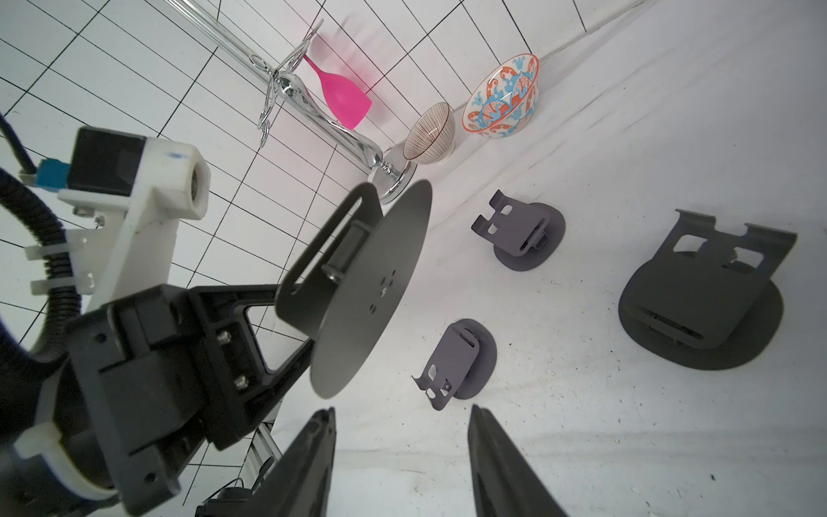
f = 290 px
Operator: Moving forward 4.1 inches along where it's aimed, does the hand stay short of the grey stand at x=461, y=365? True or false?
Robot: true
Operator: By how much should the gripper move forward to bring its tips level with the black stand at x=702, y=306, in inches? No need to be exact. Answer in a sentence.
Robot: The along-axis distance from the fingertips to the black stand at x=702, y=306 works out to 4 inches.
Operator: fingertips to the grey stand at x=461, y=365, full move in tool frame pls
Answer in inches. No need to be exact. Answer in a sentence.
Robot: Measured from the fingertips in the gripper's frame, the grey stand at x=461, y=365 lies 3 inches right, 6 inches down and 7 inches forward.
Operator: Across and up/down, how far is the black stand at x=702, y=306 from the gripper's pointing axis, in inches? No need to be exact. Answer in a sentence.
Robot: Aligning the claw with the black stand at x=702, y=306 in the tool frame takes 8 inches right and 1 inch down.
